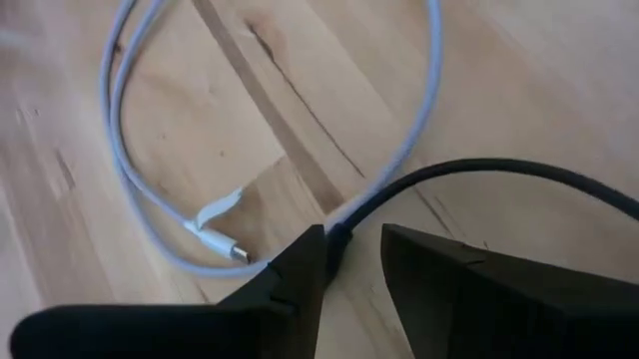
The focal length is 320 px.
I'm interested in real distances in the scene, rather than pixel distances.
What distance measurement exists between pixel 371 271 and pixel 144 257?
0.116 m

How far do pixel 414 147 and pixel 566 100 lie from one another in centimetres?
5.1

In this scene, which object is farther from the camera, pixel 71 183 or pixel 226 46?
pixel 71 183

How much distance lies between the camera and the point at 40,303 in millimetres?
187

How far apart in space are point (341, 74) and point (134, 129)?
0.117 metres

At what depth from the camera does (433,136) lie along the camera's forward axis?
12.0cm

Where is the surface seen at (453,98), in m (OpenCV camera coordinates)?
(0.050, -0.031, 0.119)

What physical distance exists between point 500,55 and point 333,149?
70 millimetres

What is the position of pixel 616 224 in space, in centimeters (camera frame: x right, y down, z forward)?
(9.2, 1.4, 10.0)

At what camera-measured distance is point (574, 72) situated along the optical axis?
0.350 feet

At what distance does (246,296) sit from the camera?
0.059m

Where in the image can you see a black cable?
(479, 166)

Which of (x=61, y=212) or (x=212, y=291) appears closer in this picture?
(x=212, y=291)

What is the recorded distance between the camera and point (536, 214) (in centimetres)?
10.7

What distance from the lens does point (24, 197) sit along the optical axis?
0.662 feet

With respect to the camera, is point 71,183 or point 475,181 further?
point 71,183

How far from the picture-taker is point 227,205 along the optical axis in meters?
0.146

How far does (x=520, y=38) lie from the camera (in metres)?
0.113
